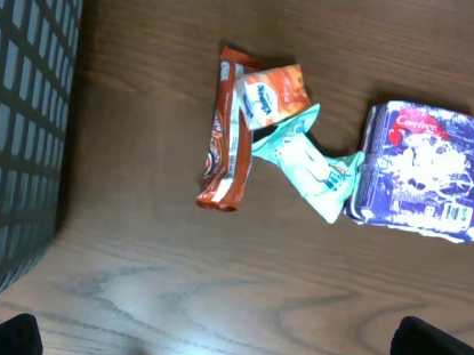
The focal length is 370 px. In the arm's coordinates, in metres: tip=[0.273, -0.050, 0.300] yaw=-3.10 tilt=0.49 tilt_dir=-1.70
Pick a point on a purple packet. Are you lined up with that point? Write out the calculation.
Purple packet: pixel (420, 188)
Going straight down, the gripper lands at: (186, 244)
Error right in the image ~ 0.228 m
Error up in the image ~ 0.061 m
Image right, in the arm's axes = (cos(yaw), sin(yaw)) = (cos(-3.10), sin(-3.10)) = (-0.999, -0.042)
Image up, in the arm's axes = (-sin(yaw), cos(yaw)) = (0.042, -0.999)
Move = error right * image right + error up * image up = 0.228 * (-0.999, -0.042) + 0.061 * (0.042, -0.999) = (-0.225, -0.071) m
Goal = tip + move = (0.273, -0.050) + (-0.225, -0.071) = (0.048, -0.121) m
Distance to move = sqrt((-0.225)**2 + (-0.071)**2) = 0.236 m
Lined up (within 0.02 m)? 0.236 >= 0.02, so no
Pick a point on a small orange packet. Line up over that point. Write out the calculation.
Small orange packet: pixel (271, 89)
Going straight down, the gripper lands at: (186, 244)
Error right in the image ~ 0.080 m
Error up in the image ~ 0.156 m
Image right, in the arm's axes = (cos(yaw), sin(yaw)) = (cos(-3.10), sin(-3.10)) = (-0.999, -0.042)
Image up, in the arm's axes = (-sin(yaw), cos(yaw)) = (0.042, -0.999)
Move = error right * image right + error up * image up = 0.080 * (-0.999, -0.042) + 0.156 * (0.042, -0.999) = (-0.073, -0.159) m
Goal = tip + move = (0.273, -0.050) + (-0.073, -0.159) = (0.200, -0.209) m
Distance to move = sqrt((-0.073)**2 + (-0.159)**2) = 0.175 m
Lined up to begin with (within 0.02 m)? 0.175 >= 0.02, so no
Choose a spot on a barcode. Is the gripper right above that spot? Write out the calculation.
Barcode: pixel (456, 212)
Going straight down, the gripper lands at: (186, 244)
Error right in the image ~ 0.265 m
Error up in the image ~ 0.037 m
Image right, in the arm's axes = (cos(yaw), sin(yaw)) = (cos(-3.10), sin(-3.10)) = (-0.999, -0.042)
Image up, in the arm's axes = (-sin(yaw), cos(yaw)) = (0.042, -0.999)
Move = error right * image right + error up * image up = 0.265 * (-0.999, -0.042) + 0.037 * (0.042, -0.999) = (-0.263, -0.048) m
Goal = tip + move = (0.273, -0.050) + (-0.263, -0.048) = (0.010, -0.098) m
Distance to move = sqrt((-0.263)**2 + (-0.048)**2) = 0.267 m
Lined up (within 0.02 m)? 0.267 >= 0.02, so no
